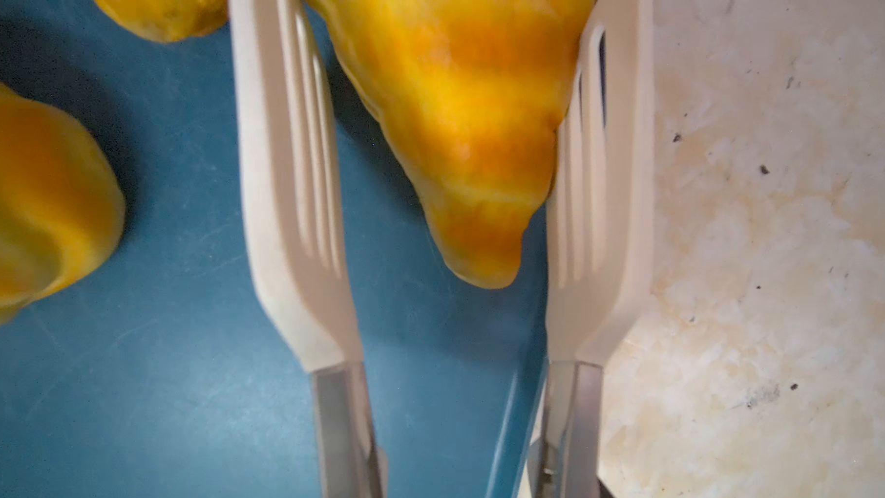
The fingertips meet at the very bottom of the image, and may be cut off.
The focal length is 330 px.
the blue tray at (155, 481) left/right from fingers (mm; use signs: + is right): -119
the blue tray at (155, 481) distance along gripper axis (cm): 2.2
